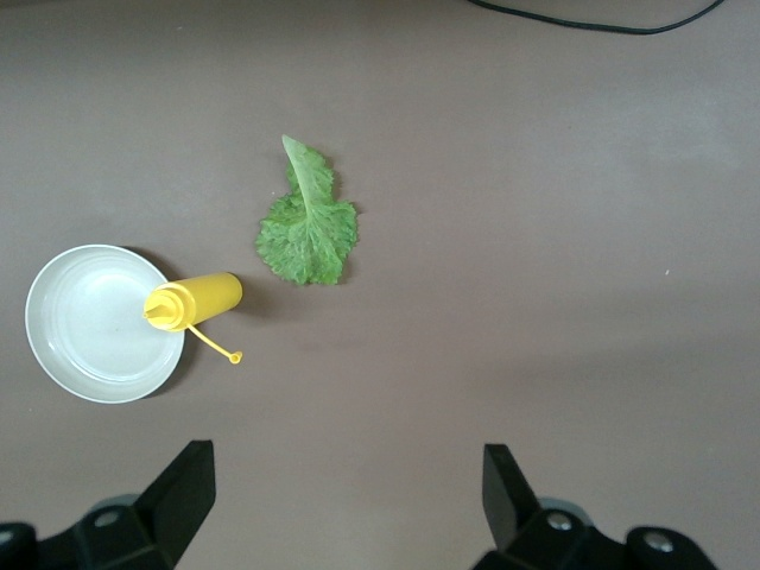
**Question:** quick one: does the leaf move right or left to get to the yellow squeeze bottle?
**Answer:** left

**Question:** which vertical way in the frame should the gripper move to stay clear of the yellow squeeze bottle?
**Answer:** down

